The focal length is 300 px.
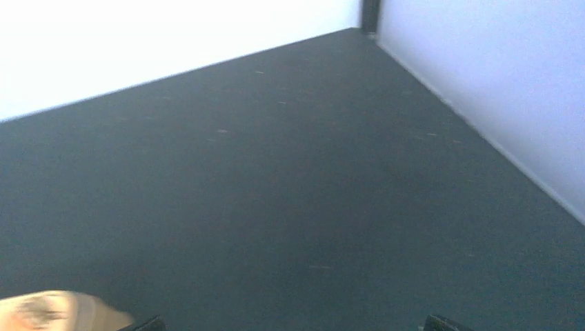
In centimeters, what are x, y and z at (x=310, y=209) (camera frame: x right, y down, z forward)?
(2.1, 4.3, 29.6)

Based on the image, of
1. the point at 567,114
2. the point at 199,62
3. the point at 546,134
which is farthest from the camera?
the point at 199,62

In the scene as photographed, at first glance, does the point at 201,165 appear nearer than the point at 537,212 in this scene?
No

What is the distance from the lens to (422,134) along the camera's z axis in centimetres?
34.8

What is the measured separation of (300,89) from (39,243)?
357mm

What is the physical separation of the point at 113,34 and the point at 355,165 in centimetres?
41.7

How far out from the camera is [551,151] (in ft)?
1.046

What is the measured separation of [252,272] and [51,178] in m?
0.292

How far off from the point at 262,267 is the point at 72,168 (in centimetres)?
28.5

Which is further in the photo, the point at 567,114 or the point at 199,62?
the point at 199,62

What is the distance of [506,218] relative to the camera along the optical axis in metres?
0.268

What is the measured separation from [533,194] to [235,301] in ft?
0.959

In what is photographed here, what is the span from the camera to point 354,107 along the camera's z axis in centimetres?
39.1

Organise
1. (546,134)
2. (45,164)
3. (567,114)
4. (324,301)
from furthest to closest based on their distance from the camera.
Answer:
(45,164) → (546,134) → (567,114) → (324,301)

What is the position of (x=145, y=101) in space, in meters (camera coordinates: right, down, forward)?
(-0.220, -0.099, 0.455)

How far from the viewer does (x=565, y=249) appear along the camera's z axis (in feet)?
0.803

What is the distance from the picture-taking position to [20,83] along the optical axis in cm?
46.0

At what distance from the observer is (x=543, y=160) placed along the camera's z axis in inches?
12.97

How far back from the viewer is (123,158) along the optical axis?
0.374 m

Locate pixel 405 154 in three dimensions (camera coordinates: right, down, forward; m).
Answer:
(0.128, -0.013, 0.329)

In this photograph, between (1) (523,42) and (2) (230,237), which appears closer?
(2) (230,237)

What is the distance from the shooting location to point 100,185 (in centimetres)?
34.9

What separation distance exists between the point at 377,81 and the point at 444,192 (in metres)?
0.201
